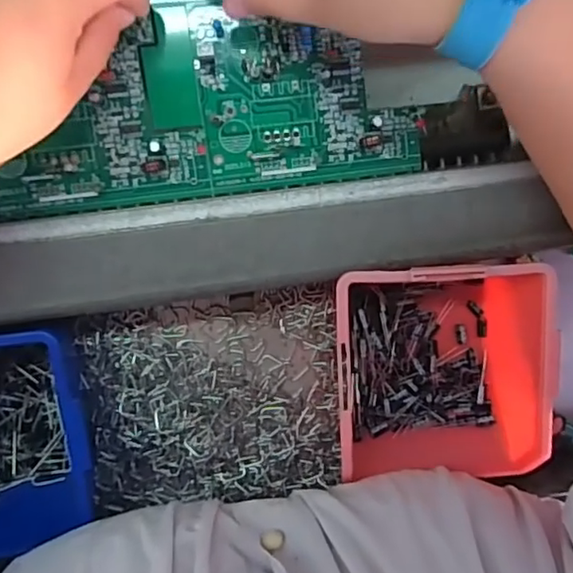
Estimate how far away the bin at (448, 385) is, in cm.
33.9
